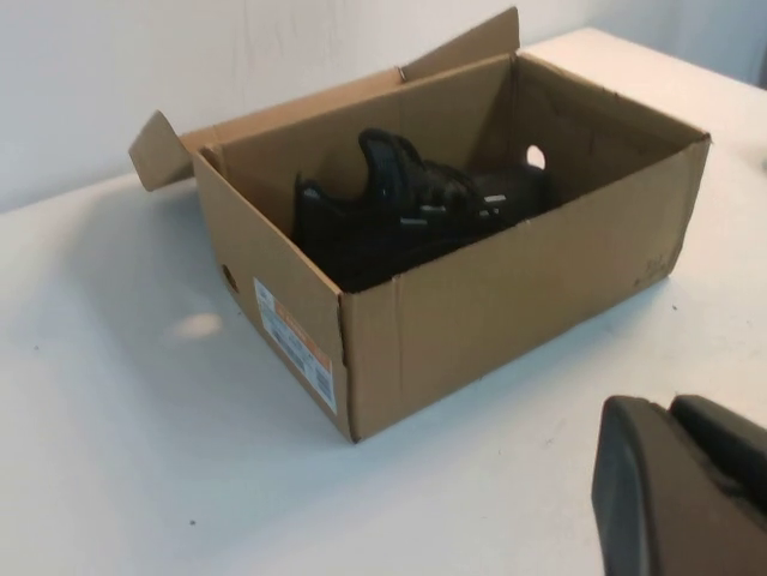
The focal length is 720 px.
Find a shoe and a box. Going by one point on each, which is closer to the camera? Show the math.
Shoe: pixel (408, 216), depth: about 53.1 cm
Box: pixel (503, 300), depth: about 45.2 cm
Compare the depths: 45.2 < 53.1
Closer to the camera: box
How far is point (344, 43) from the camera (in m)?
0.777
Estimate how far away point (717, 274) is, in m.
0.581
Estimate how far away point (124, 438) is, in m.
0.488
